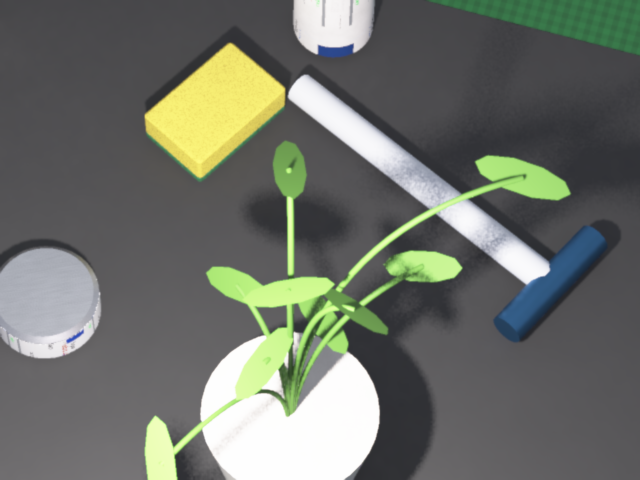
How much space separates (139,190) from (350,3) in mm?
228

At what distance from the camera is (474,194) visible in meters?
1.691

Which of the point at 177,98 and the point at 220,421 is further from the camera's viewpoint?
the point at 177,98

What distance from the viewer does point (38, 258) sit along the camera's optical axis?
6.771 ft

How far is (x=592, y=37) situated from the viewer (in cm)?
325.6

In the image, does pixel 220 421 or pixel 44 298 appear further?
pixel 44 298

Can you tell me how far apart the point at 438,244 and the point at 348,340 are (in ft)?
0.369

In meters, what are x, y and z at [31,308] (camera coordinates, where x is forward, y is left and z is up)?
(2.043, 0.224, -0.053)

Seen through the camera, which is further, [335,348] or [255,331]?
[255,331]

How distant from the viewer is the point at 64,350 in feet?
6.732

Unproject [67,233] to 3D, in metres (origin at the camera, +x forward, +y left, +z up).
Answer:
(2.114, 0.202, 0.005)

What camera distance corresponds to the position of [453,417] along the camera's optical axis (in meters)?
2.045

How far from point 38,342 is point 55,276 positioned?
57 mm

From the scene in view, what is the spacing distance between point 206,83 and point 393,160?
16.5 centimetres

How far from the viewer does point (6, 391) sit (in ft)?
6.722

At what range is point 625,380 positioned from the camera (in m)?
2.062

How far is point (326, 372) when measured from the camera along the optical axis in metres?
1.933
